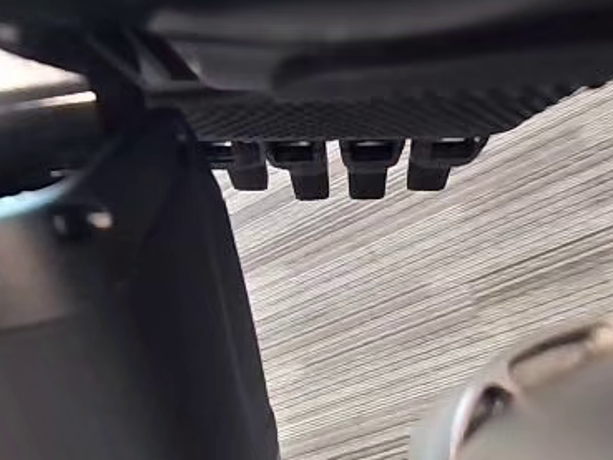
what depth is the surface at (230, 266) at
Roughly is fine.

7 centimetres from the camera.

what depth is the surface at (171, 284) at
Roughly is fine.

5 centimetres from the camera.

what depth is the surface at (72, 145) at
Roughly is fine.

5 centimetres from the camera.

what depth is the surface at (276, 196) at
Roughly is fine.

77 centimetres from the camera.

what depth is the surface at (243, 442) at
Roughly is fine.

6 centimetres from the camera.

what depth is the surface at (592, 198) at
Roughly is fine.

59 centimetres from the camera.

